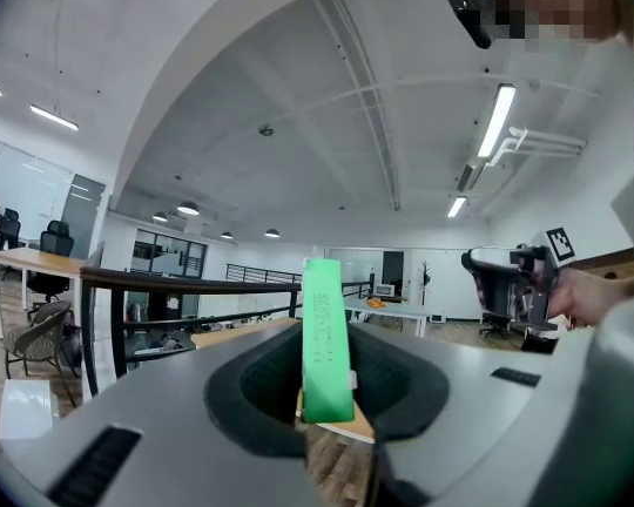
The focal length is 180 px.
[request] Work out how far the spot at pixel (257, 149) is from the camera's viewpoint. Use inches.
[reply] 130.8
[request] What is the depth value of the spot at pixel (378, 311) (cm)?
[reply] 227.1
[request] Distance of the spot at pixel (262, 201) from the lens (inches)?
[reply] 235.7
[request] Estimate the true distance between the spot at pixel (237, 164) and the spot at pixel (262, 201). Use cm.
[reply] 214.0
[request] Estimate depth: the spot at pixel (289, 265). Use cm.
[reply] 706.3
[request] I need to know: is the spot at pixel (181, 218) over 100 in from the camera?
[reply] yep
